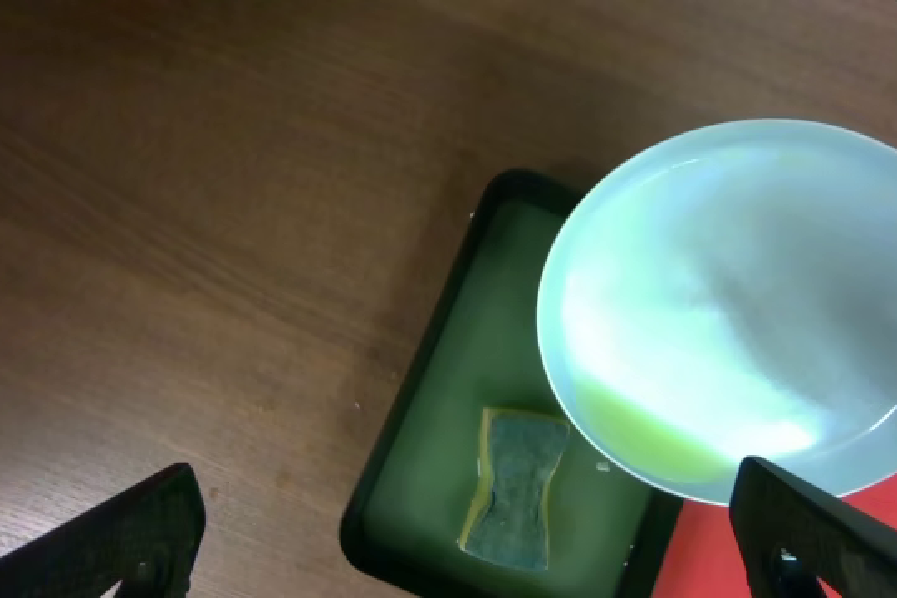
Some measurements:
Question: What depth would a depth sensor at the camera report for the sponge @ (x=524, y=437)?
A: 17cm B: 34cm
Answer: B

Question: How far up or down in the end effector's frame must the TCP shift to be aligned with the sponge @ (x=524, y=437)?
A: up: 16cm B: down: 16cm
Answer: B

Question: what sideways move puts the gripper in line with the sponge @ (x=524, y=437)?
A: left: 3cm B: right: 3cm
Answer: B

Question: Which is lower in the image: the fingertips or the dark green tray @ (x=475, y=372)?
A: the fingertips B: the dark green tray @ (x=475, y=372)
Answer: A

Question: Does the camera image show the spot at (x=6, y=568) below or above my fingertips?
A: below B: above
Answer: A

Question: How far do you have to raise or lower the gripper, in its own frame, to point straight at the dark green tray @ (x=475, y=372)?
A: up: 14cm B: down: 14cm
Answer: B

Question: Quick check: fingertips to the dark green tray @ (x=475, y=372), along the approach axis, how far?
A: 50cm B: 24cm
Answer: B

